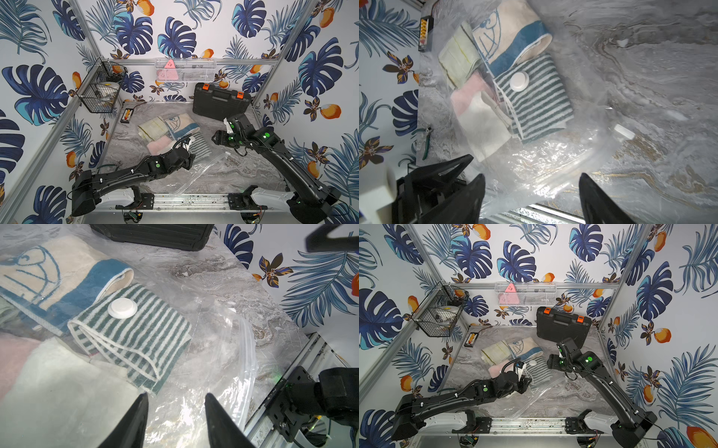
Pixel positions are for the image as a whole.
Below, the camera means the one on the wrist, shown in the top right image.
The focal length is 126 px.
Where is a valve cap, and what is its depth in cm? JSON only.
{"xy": [519, 81], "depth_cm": 34.2}
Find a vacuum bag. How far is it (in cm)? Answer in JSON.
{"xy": [553, 161], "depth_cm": 34.4}
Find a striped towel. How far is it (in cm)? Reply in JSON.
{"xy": [540, 104], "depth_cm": 33.9}
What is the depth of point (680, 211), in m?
0.25
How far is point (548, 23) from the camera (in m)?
0.36
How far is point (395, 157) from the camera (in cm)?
56.8
